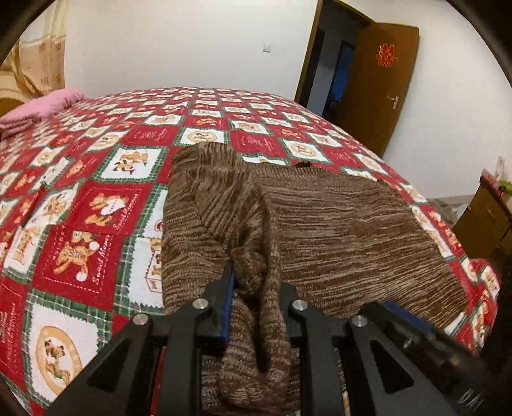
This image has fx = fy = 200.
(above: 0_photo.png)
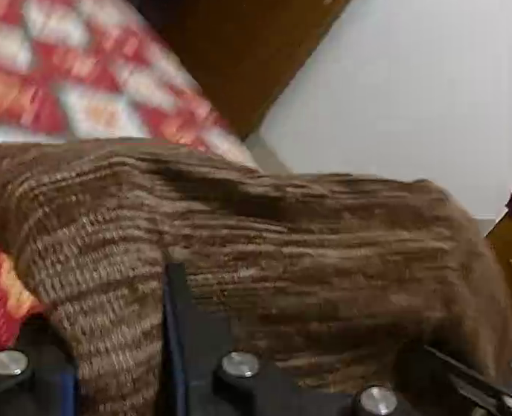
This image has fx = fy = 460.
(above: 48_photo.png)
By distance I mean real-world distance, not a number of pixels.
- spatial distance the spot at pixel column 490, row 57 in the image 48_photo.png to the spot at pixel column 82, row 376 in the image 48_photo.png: 195.5 centimeters
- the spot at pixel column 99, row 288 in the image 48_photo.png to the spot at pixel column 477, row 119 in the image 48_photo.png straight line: 186.7 centimeters
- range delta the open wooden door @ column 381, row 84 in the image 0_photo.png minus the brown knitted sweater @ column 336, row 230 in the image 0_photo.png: 127.8 centimeters
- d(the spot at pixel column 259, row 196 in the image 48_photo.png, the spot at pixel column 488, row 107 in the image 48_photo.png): 180.5 centimeters
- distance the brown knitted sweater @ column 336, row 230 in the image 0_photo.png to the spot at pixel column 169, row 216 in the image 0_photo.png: 14.8 centimeters
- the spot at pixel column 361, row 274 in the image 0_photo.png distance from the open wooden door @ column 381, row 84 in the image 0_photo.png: 249.4 centimeters
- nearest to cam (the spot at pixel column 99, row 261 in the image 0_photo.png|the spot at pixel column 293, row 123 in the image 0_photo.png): The spot at pixel column 99, row 261 in the image 0_photo.png
